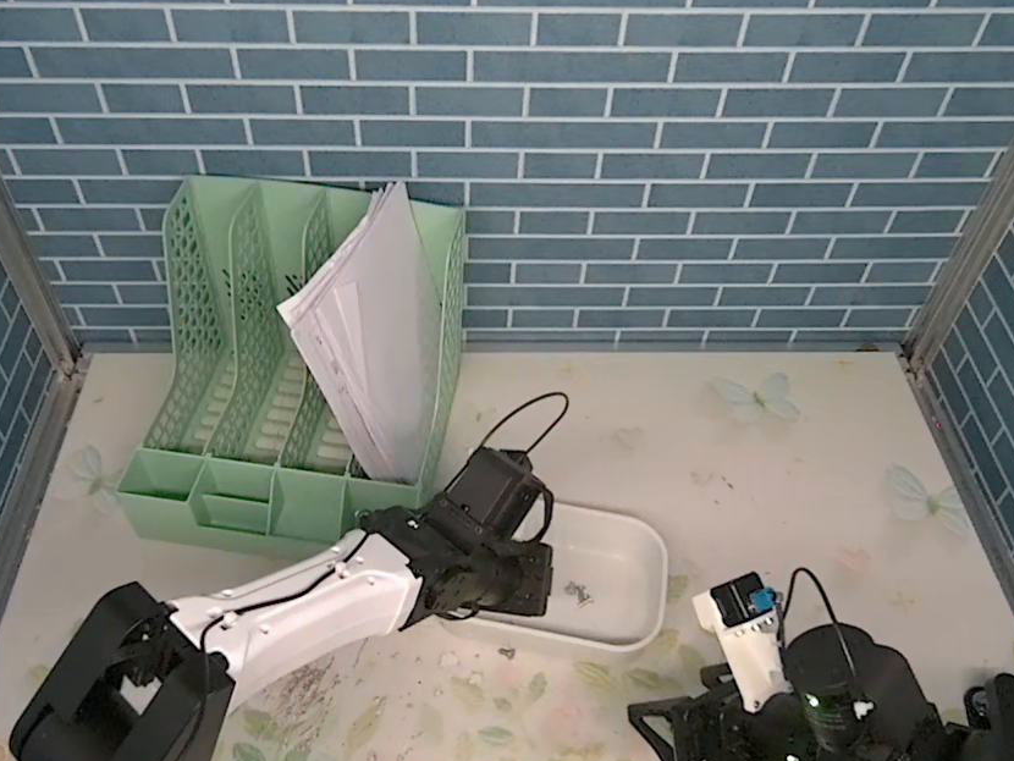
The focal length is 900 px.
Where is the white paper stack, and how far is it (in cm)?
(372, 324), 93.1 cm
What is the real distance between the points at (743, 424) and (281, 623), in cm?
79.9
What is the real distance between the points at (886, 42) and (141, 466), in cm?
92.4
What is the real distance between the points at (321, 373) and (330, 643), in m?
0.381
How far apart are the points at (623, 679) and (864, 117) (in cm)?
67.5
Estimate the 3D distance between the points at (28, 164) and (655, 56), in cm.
72.0
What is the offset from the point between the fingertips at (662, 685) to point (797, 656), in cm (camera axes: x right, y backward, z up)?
4.8, 16.9, 6.7
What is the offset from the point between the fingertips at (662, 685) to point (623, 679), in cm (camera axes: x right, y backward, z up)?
0.3, -19.2, -4.9
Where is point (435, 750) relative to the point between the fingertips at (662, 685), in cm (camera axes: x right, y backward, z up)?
-19.1, -13.9, -10.4
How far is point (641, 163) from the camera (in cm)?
104.7
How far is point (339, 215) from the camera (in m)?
1.038
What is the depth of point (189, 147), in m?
1.031
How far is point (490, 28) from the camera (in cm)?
92.2
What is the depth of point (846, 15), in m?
0.918
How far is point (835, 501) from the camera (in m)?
1.086
